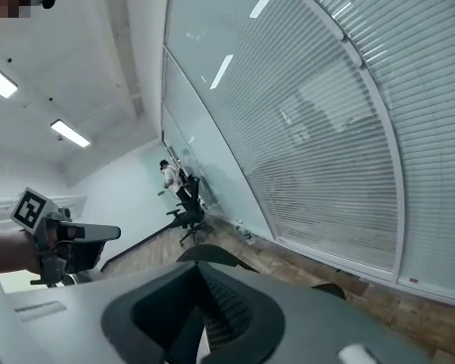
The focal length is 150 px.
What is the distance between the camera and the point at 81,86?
1729 mm

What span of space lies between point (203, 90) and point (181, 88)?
0.475 m

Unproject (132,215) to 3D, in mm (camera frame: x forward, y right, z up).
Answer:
(3820, -2794, -1007)

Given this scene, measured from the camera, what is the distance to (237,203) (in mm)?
1916

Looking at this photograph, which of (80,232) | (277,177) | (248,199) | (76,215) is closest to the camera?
(80,232)

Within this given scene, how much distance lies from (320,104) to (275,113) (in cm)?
27.6

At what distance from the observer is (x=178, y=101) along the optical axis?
5.897ft

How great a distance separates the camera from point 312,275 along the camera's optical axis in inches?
38.38

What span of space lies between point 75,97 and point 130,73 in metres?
1.231

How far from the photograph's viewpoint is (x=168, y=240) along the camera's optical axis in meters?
3.225

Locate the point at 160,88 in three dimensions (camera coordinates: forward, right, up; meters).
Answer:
(1.966, -0.985, 1.466)

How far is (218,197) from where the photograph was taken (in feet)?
8.029

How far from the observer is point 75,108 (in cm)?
198.7

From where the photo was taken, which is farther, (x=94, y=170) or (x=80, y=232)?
(x=94, y=170)

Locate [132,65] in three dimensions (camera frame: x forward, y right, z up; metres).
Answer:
(2.204, -1.790, 2.415)

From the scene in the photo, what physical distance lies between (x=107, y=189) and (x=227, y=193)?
151.12 inches

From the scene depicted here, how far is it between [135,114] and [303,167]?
15.343 feet

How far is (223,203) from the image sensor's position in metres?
2.395

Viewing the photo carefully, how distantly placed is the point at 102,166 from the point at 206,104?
4.133 metres

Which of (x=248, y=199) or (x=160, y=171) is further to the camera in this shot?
(x=160, y=171)

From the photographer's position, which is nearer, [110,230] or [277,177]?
[110,230]

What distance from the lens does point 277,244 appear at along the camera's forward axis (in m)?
1.508

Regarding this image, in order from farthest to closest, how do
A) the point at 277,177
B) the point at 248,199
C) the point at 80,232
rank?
the point at 248,199 > the point at 277,177 > the point at 80,232
